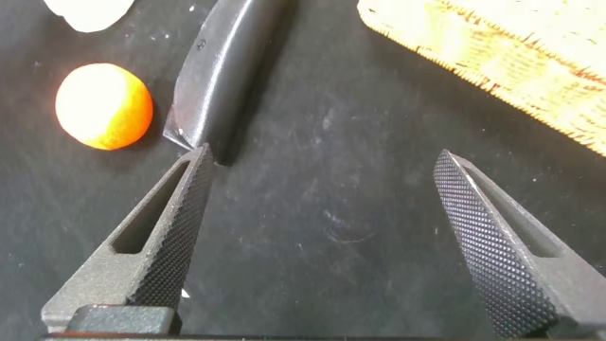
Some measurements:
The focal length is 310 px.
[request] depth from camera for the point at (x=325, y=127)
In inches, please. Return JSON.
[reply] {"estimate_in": 9.9}
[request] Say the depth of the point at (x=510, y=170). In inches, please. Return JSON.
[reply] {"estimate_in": 8.3}
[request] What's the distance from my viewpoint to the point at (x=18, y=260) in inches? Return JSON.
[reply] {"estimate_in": 11.6}
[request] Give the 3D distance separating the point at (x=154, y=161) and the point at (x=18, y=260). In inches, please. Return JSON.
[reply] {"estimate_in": 6.7}
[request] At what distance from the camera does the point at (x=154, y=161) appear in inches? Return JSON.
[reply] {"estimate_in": 11.1}
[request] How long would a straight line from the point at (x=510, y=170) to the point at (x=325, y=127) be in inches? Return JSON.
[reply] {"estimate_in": 5.4}
